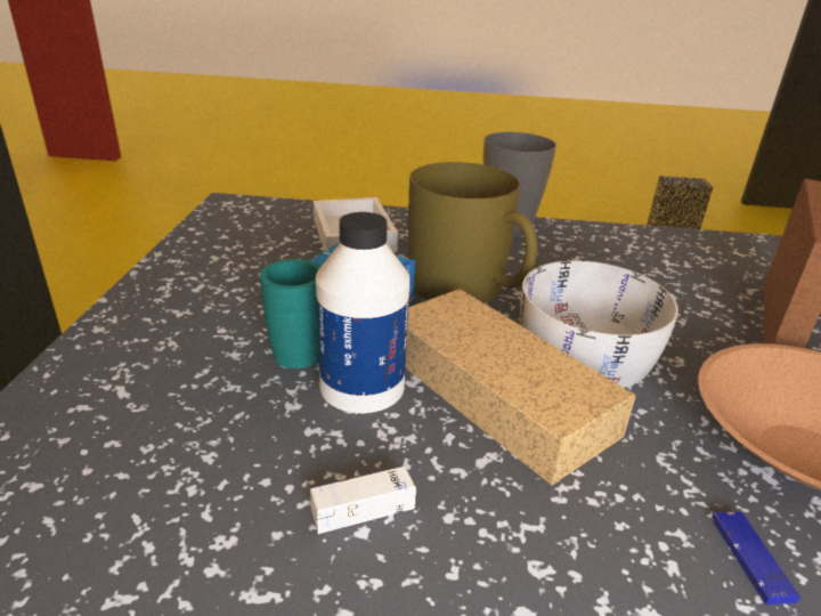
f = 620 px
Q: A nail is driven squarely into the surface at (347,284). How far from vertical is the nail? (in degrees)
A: 55
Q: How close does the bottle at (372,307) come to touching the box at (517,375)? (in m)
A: 0.007
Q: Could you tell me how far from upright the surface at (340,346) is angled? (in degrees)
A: 0
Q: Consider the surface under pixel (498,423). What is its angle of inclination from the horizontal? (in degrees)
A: 90
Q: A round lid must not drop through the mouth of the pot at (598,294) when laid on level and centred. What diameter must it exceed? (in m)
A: 0.114
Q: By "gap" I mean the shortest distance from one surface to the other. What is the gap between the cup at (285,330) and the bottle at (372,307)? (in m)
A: 0.010
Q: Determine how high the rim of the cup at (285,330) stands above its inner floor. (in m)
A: 0.067
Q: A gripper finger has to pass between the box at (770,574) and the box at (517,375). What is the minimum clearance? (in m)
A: 0.072
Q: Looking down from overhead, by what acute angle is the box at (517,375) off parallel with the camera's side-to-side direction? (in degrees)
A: 52
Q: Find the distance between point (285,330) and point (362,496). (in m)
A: 0.150
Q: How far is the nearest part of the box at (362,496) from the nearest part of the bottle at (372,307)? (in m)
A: 0.070
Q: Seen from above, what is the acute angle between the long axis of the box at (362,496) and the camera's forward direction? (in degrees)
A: 68
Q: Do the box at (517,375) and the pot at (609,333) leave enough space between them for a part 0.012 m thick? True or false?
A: false
